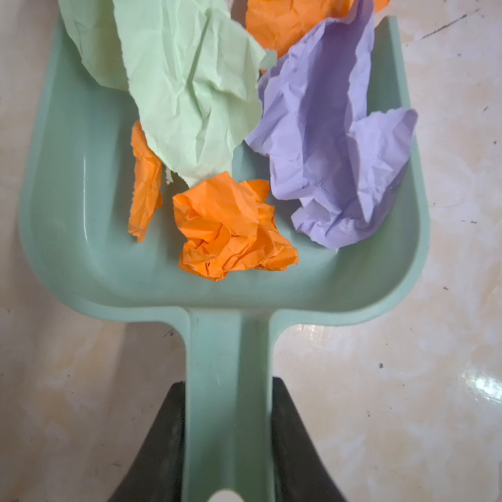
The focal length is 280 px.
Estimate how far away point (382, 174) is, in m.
0.104
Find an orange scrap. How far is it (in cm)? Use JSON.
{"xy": [222, 211], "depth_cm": 10.4}
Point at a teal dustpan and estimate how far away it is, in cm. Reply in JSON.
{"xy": [119, 279], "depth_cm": 11.8}
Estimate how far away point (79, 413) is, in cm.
13.0
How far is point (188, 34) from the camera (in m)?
0.101
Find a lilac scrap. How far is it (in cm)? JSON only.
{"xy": [339, 152], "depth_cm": 11.2}
